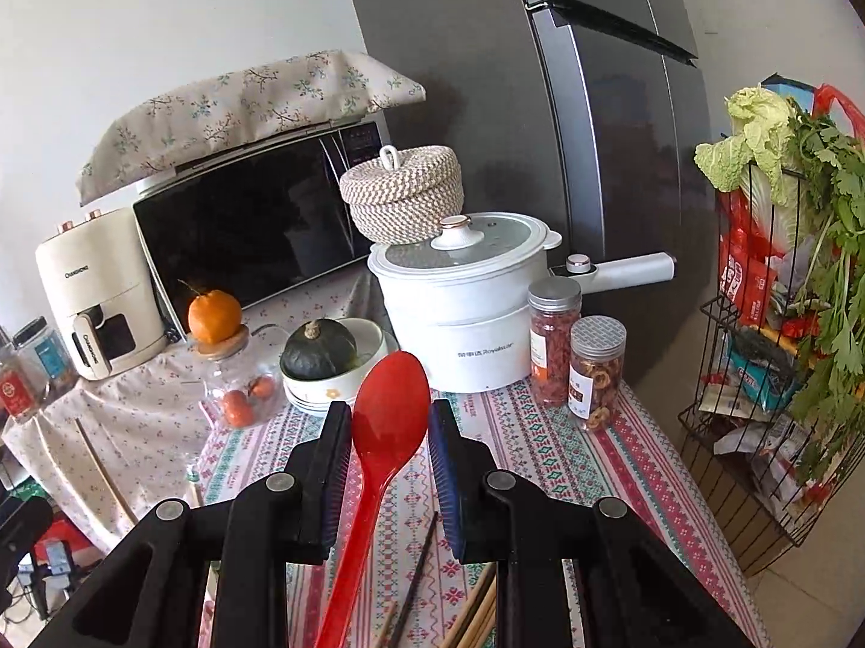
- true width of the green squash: 4.0 inches
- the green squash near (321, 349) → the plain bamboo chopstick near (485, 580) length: 12.9 inches
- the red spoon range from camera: 5.0 inches
